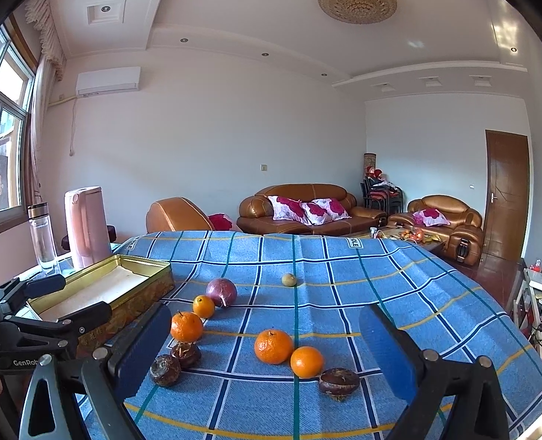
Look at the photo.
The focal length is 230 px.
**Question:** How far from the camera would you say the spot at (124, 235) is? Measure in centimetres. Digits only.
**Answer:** 225.1

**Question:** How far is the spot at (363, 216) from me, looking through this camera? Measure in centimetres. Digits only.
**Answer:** 330.1

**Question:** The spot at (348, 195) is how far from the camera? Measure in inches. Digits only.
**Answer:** 146.2

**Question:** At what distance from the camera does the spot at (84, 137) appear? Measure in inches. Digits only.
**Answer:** 70.9

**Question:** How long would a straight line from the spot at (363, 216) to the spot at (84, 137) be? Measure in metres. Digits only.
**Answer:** 3.914

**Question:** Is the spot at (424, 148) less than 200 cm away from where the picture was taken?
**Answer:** No.

